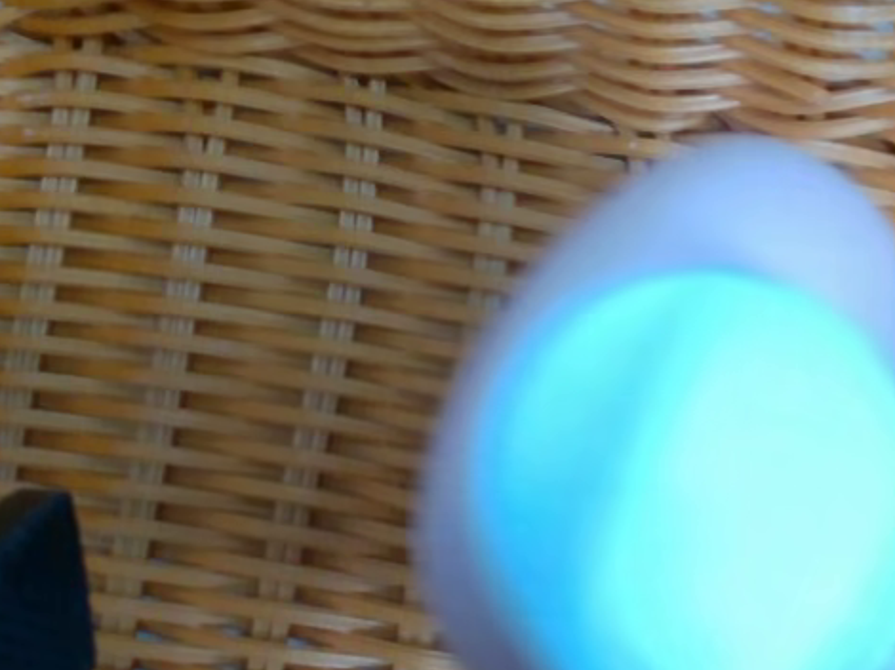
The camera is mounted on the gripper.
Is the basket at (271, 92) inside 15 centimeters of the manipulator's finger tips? yes
